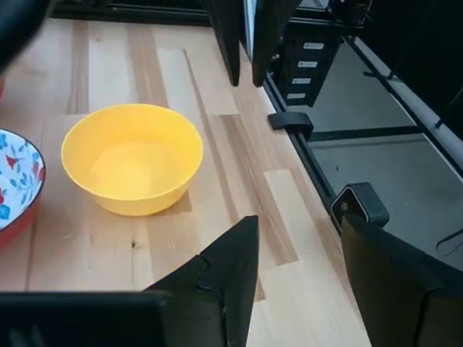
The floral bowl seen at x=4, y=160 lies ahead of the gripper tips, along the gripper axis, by 15 cm.
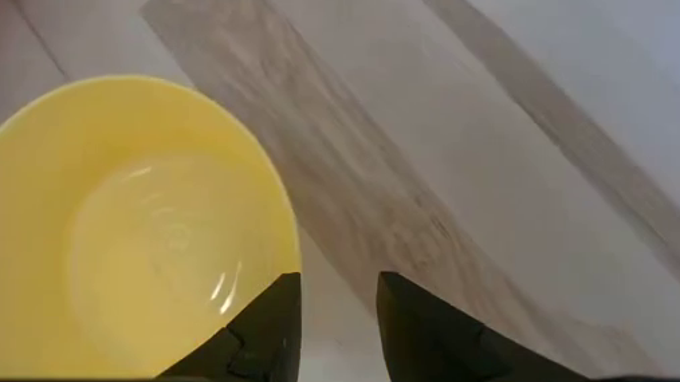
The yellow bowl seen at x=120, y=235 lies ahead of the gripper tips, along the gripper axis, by 6 cm.
